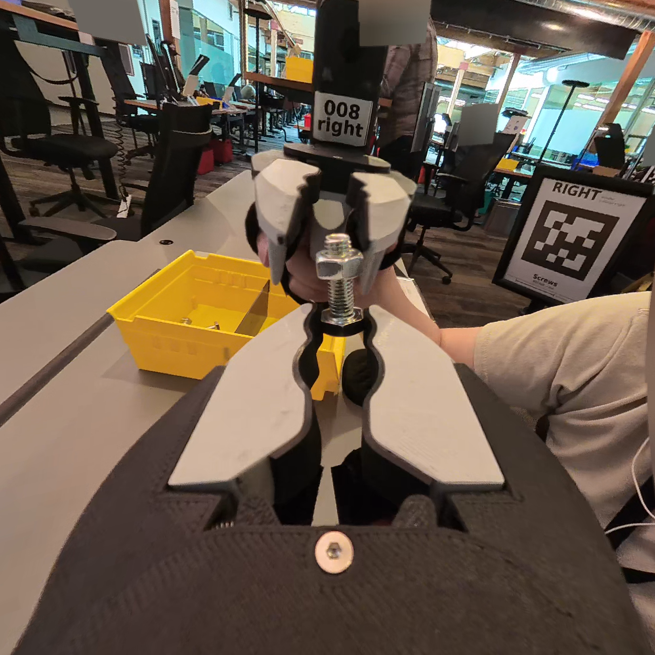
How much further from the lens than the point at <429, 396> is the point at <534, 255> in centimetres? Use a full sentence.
Along the depth axis, the point at <534, 255> lies beyond the point at <429, 396> by 70.8 centimeters.
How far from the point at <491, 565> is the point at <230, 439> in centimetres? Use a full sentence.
The vector from the point at <230, 439> to the point at <491, 565> has a length of 5.5 centimeters.
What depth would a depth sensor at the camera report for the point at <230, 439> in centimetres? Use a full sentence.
From the lens, the point at <230, 439> is about 7.3 centimeters away.
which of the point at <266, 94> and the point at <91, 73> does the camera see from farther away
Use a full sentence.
Of the point at <266, 94> and the point at <91, 73>, the one sitting further away is the point at <91, 73>.
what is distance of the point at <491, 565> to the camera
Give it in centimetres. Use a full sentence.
The camera sees the point at <491, 565> at a depth of 4.7 centimeters.
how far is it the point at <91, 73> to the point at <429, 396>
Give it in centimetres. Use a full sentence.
The actual distance between the point at <91, 73> and the point at <429, 396> is close to 627.8 centimeters.
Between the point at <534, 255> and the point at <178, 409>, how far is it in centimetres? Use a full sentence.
The point at <534, 255> lies at a distance from the point at <178, 409> of about 93.2 centimeters.
